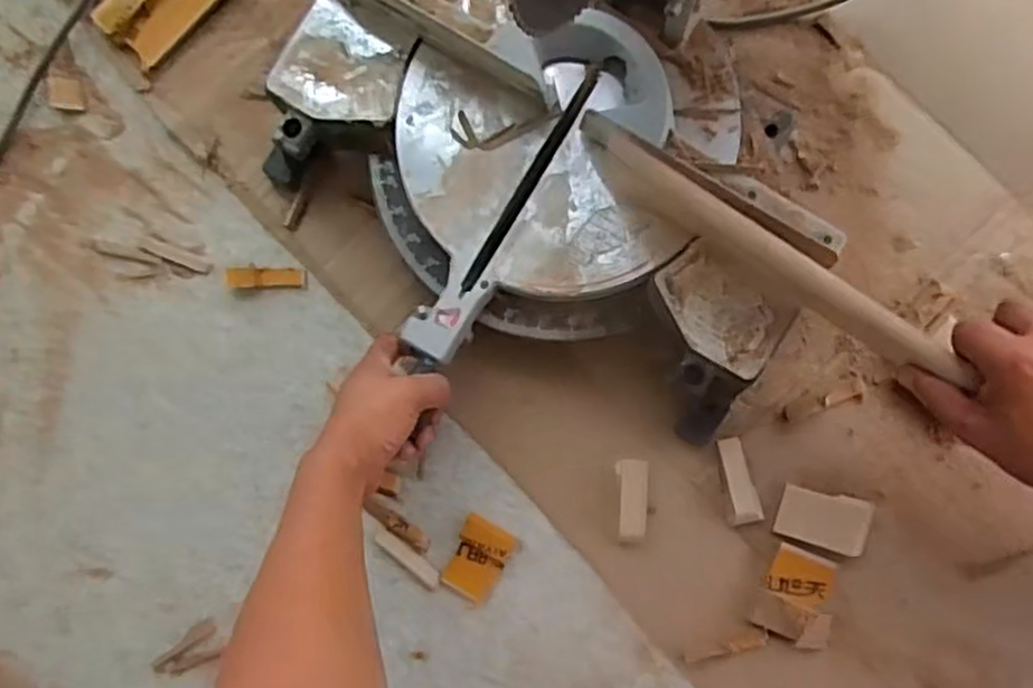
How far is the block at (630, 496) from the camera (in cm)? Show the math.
Opposite edges: (631, 458), (631, 543)
True size ≈ 7.1 cm
Size in pixels = 543 - 458 = 85 px
Focal length ≈ 770 px
Distance from the camera = focal length * true size / size in pixels = 770 * 7.1 / 85 = 64.3 cm
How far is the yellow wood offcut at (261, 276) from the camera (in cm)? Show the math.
Opposite edges: (225, 278), (306, 278)
True size ≈ 7.2 cm
Size in pixels = 306 - 225 = 81 px
Distance from the camera = focal length * true size / size in pixels = 770 * 7.2 / 81 = 68.4 cm
